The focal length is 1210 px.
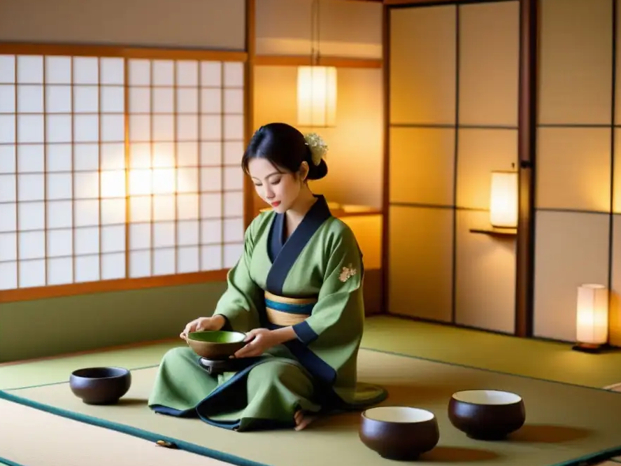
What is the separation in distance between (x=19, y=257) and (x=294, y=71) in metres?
2.35

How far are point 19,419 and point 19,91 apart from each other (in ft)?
6.82

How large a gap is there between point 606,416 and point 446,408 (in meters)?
0.67

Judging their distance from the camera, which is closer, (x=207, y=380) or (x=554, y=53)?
(x=207, y=380)

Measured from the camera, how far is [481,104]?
7375 mm

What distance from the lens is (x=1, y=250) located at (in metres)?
6.44

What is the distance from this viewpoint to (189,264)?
7.20m

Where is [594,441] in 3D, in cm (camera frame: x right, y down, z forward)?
(109, 80, 466)

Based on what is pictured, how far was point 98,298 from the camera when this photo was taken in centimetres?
678

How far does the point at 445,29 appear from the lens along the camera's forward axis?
7.55m

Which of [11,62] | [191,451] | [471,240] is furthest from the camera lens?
[471,240]

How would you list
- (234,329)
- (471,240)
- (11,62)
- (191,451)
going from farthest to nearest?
(471,240), (11,62), (234,329), (191,451)

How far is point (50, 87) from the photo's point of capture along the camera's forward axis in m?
6.53

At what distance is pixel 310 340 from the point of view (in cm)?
510

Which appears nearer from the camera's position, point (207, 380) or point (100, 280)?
point (207, 380)

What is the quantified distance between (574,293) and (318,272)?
2316 mm

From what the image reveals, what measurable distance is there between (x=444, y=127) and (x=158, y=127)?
5.99 ft

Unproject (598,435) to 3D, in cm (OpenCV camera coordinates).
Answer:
(113, 79, 474)

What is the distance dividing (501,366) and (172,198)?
2158 millimetres

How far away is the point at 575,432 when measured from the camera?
15.7 ft

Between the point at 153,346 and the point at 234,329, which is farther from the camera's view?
the point at 153,346

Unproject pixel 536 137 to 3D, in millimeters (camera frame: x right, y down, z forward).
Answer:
(1325, -561, 7127)

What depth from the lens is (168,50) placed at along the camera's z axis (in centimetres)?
694
